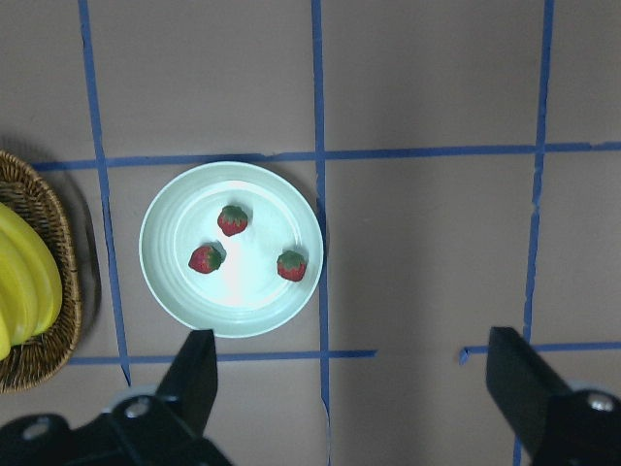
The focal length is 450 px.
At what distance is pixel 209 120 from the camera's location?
486 millimetres

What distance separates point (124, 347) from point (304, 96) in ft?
1.174

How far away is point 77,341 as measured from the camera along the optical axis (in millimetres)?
499

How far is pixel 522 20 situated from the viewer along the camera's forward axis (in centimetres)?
46.7

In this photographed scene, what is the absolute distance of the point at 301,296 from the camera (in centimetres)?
50.9

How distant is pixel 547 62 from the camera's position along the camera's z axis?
0.475 metres

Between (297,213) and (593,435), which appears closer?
(593,435)

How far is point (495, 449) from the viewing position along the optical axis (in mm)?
569

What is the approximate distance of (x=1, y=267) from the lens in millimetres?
438

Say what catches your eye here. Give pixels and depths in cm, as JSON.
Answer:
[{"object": "plate", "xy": [176, 282], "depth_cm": 51.1}]

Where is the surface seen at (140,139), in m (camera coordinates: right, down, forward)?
(-0.192, -0.099, 0.490)

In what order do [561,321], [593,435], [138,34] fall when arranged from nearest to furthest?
[593,435] < [138,34] < [561,321]

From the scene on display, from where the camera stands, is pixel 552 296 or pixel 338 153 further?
pixel 552 296

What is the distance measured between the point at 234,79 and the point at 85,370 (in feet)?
1.263

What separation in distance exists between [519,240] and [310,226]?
0.237 m

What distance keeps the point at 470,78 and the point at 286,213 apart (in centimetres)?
24.1

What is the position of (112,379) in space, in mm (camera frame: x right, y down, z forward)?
(-249, 179, 547)

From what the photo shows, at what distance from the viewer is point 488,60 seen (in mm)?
474
